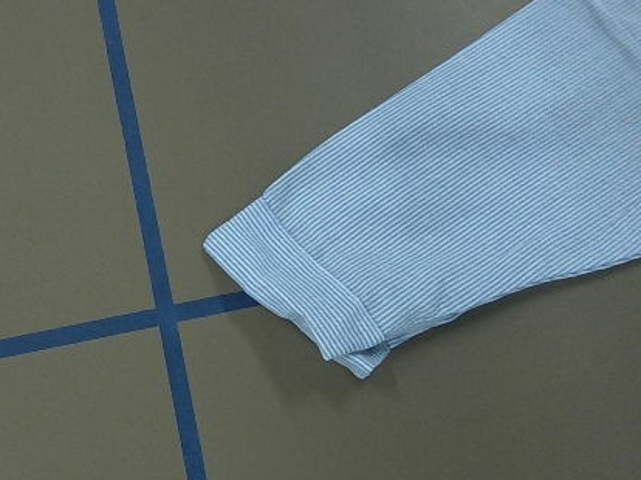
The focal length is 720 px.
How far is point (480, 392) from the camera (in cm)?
39.3
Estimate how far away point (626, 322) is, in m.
0.41
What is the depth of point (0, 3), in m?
0.42
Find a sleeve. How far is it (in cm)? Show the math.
Position in the image: (570, 149)
Edges: (463, 51), (607, 267)
Span in pixels = √((607 - 463)² + (267 - 51)²) = 260 px
Real span ≈ 15.1 cm
Distance from the camera = focal length × real span / span in pixels = 720 × 15.1 / 260 = 41.8 cm
